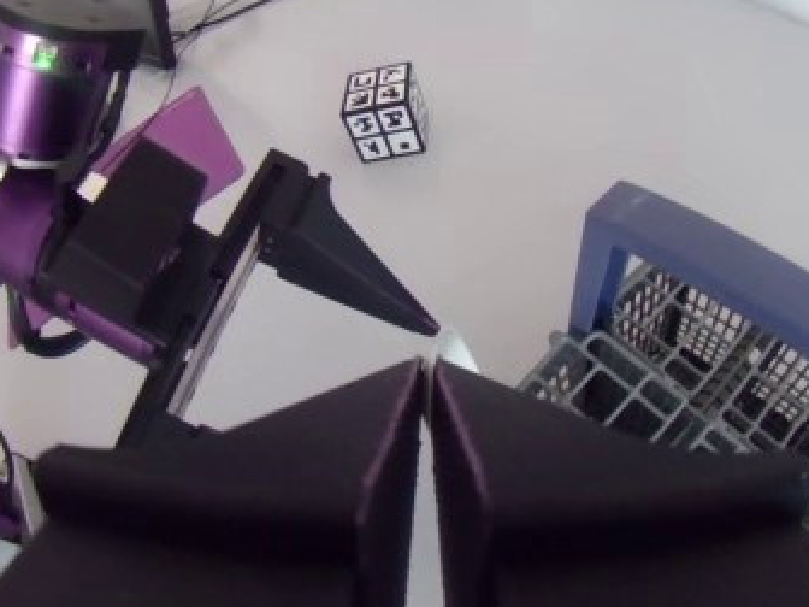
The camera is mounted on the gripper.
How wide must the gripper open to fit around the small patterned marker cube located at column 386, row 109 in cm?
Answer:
About 6.8 cm
